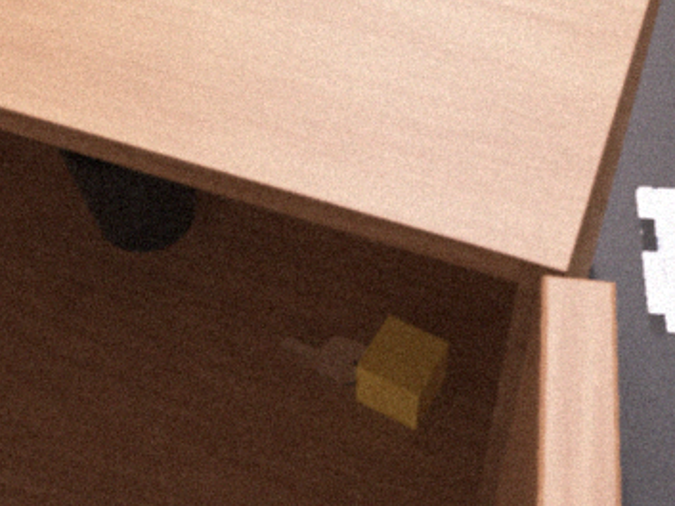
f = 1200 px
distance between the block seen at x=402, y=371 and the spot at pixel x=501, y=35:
261 mm
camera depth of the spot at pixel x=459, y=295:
578 mm
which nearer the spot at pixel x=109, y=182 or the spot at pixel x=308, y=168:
The spot at pixel x=308, y=168
